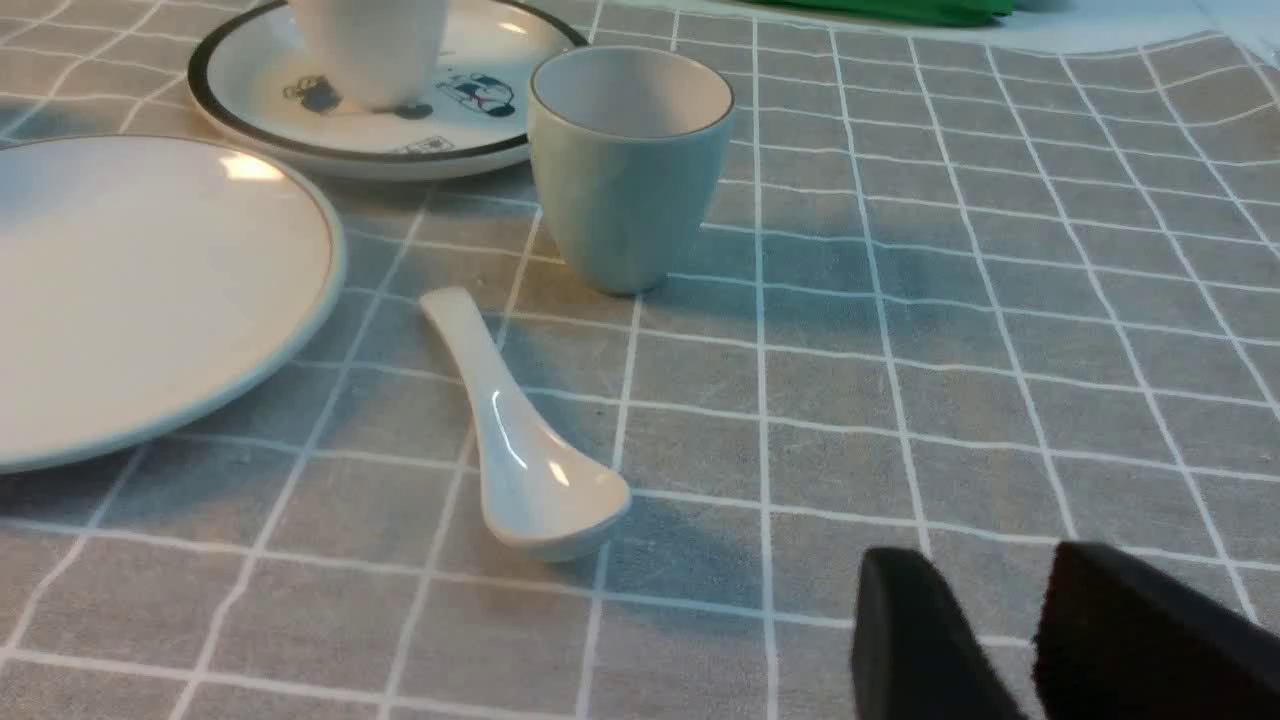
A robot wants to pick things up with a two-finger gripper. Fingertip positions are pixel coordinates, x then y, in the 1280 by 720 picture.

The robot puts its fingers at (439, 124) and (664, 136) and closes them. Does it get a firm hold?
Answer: No

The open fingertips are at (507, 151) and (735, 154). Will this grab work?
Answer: Yes

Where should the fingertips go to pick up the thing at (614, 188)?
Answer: [[504, 153], [747, 174]]

